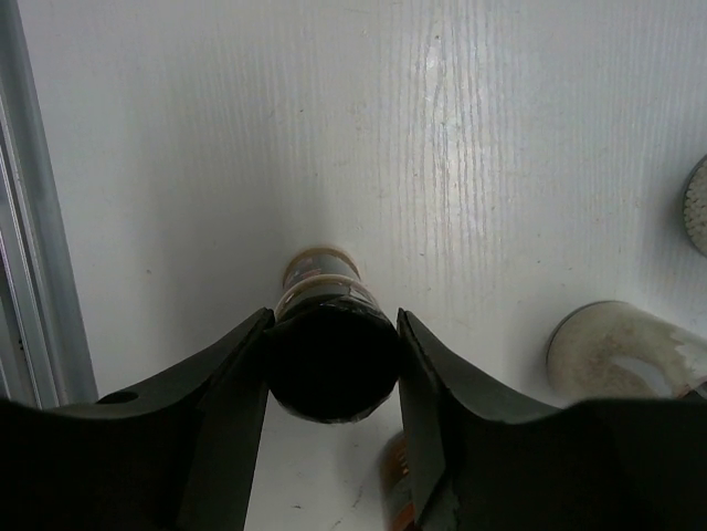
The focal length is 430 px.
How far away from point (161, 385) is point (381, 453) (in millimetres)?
192

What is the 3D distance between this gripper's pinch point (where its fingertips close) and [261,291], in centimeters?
9.0

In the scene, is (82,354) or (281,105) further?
(82,354)

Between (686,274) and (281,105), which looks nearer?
(281,105)

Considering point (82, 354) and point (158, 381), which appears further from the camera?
point (82, 354)

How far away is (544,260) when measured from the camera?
226mm

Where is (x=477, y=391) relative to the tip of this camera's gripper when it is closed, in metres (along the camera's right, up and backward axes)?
(0.030, -0.006, 0.069)

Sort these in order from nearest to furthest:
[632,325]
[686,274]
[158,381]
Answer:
[158,381], [632,325], [686,274]

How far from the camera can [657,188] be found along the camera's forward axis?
219 millimetres

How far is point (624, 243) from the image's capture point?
225mm

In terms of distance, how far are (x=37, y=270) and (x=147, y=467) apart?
21.9cm

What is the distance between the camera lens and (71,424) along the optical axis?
0.142 ft

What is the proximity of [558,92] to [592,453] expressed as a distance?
218 mm

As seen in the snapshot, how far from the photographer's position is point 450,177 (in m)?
0.217

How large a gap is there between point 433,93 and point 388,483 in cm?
19.5

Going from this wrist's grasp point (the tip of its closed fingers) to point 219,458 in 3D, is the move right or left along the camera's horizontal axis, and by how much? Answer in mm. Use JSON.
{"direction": "left", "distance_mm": 21}

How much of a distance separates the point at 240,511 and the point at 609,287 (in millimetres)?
213

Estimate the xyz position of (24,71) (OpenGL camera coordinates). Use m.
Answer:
(-0.157, 0.096, -0.205)

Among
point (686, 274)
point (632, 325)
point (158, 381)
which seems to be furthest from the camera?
point (686, 274)

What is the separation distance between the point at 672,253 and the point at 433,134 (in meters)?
0.142

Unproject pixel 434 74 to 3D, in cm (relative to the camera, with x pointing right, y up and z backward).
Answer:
(3.9, 9.5, -20.7)

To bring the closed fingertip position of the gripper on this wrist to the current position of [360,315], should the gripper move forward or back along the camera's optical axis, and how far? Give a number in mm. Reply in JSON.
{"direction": "back", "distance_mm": 25}

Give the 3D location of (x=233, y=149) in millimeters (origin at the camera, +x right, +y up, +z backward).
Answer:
(-59, 60, -213)

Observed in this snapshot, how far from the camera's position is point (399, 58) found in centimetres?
20.5

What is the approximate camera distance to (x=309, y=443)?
24.7 cm

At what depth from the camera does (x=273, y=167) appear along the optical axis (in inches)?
8.46

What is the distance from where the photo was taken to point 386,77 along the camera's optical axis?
0.207 meters
